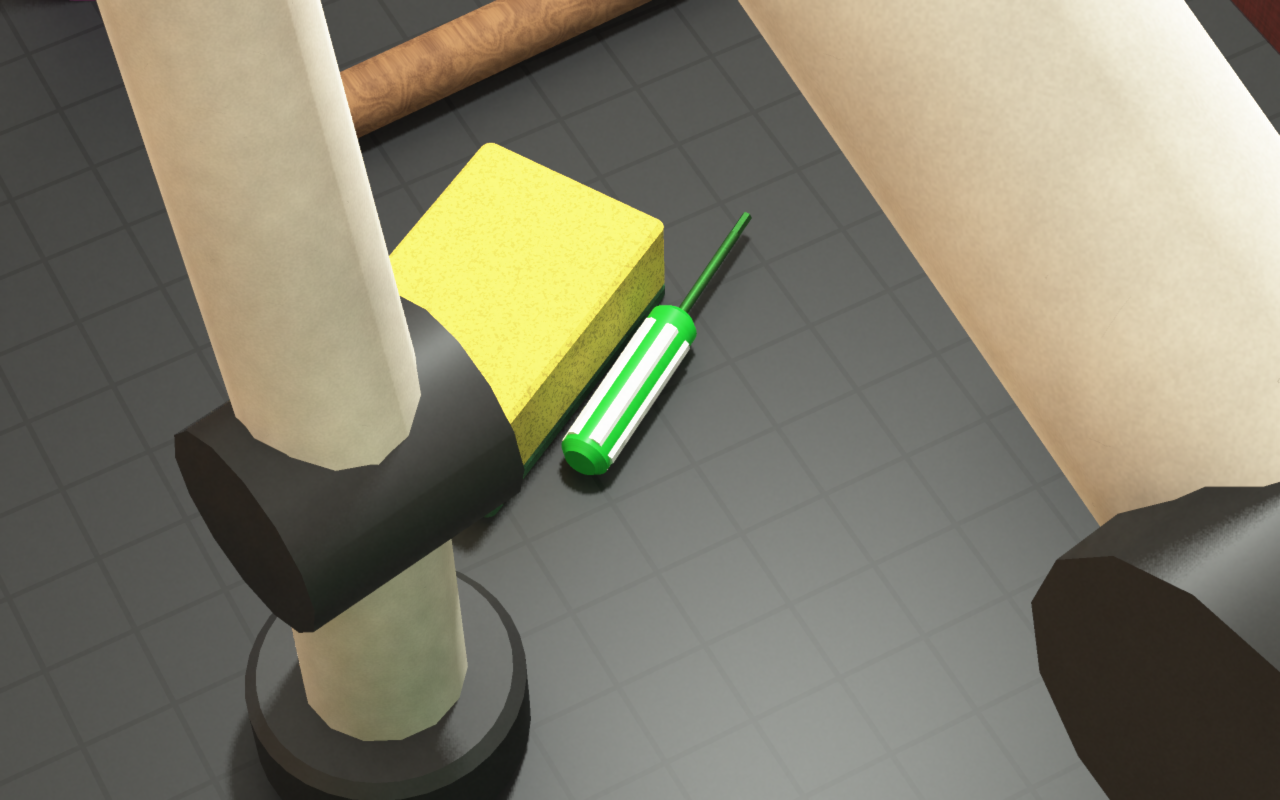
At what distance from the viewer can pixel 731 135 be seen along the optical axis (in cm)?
112.0

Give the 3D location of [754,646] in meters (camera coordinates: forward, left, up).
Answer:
(0.991, -0.037, -0.080)

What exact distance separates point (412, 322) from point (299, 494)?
6.1 centimetres

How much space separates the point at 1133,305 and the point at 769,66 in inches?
29.21

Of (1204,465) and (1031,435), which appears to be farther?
(1031,435)

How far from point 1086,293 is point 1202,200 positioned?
0.020 m

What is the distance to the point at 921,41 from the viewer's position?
0.413 meters

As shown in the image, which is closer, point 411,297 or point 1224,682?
point 1224,682

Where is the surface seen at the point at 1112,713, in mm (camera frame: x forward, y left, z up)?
(427, -66, -44)

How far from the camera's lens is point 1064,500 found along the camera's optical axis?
1022 mm

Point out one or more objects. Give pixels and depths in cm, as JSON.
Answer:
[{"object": "screwdriver", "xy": [638, 376], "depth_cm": 103.3}]

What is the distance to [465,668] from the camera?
94.5 centimetres

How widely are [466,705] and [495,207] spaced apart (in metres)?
0.195

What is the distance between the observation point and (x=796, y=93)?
1.132 metres

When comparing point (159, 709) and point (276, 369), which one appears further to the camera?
point (159, 709)

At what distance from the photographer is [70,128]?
1.129 m

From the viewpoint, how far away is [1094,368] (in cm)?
41.1

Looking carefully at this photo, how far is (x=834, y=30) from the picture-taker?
0.420 metres
